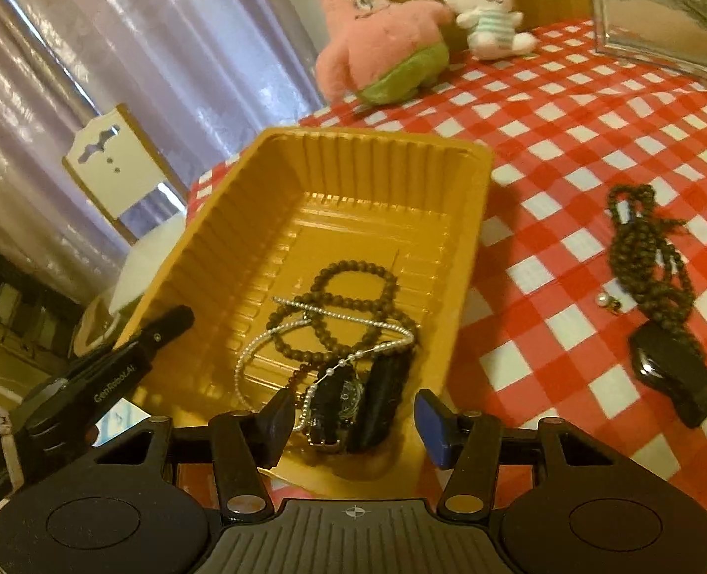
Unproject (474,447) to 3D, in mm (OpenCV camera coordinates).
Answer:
(27, 36, 74)

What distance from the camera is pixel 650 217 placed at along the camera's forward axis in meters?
0.21

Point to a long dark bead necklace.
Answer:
[654, 258]

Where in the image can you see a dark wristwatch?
(351, 402)

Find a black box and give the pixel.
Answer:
(673, 382)

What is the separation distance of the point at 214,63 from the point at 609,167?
134.3cm

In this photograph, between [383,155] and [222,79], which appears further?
[222,79]

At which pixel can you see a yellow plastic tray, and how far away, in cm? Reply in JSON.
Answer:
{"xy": [237, 214], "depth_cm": 30.4}

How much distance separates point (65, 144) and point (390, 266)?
150.4cm

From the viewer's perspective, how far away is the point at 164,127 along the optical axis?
3.956 ft

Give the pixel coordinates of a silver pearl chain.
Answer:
(255, 343)

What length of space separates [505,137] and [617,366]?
0.877 ft

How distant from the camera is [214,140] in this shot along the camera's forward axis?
1315 millimetres

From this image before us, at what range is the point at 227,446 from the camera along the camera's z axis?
7.4 cm

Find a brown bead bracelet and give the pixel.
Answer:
(356, 293)

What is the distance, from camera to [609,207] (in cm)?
25.1

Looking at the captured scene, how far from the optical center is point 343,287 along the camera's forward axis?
11.65 inches

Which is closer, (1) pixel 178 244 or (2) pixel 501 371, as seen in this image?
(2) pixel 501 371

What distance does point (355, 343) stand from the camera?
26.4cm

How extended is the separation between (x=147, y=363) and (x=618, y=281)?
0.32 meters

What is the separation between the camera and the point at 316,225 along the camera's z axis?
1.120ft

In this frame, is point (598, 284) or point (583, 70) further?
point (583, 70)

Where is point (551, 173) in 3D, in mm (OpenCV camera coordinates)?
(184, -109, 301)
